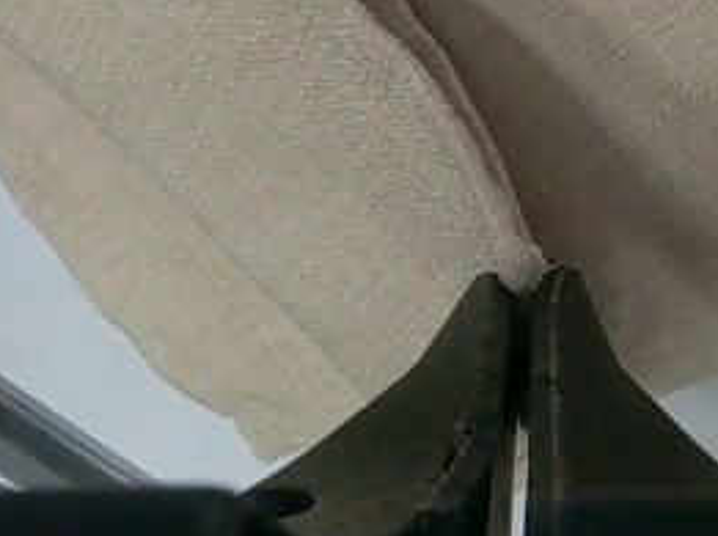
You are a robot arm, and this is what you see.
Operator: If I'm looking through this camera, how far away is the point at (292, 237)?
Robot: 0.180 metres
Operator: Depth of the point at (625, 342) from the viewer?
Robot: 0.172 metres
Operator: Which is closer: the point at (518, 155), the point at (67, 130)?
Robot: the point at (518, 155)
